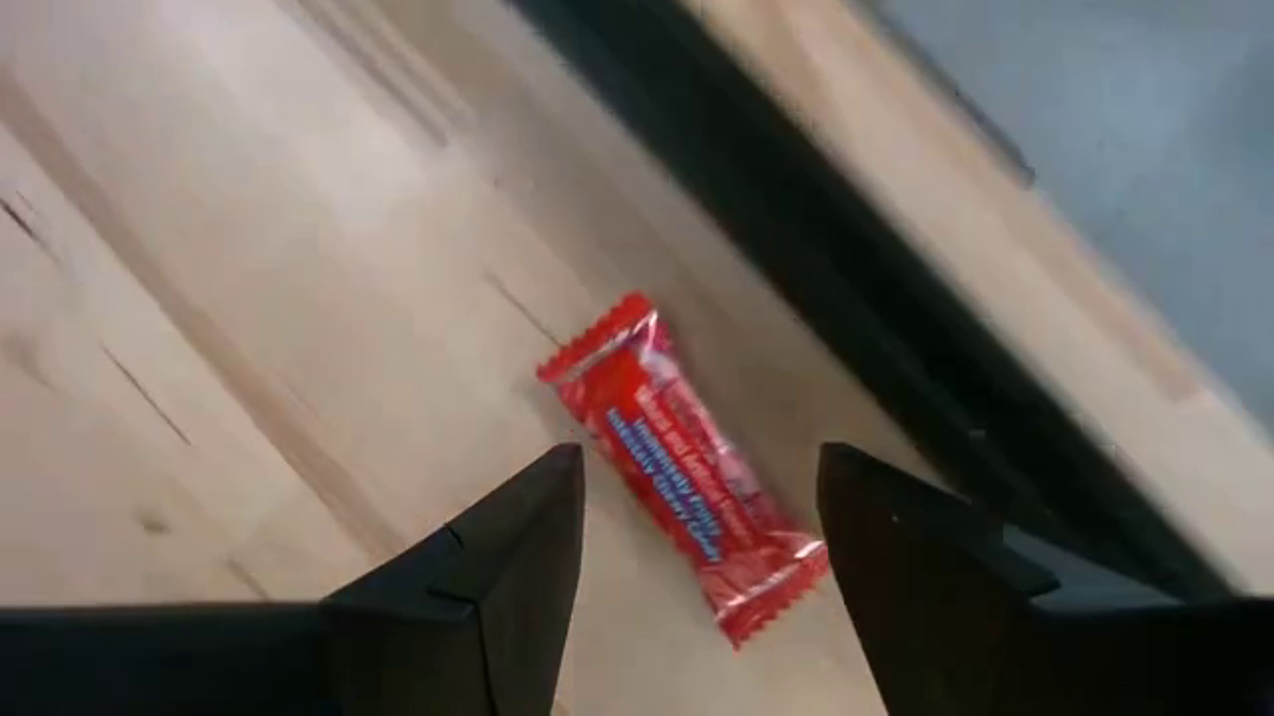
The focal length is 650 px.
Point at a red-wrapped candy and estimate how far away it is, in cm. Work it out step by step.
Pixel: (618, 378)
Edge pixels: (588, 331), (787, 604)
Size in the image = √((787 - 588)² + (604 - 331)²) = 338 px
True size ≈ 6.1 cm
Distance = focal length × true size / size in the image = 650 × 6.1 / 338 = 11.7 cm
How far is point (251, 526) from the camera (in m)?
0.133
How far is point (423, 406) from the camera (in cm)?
12.7
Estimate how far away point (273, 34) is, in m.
0.128
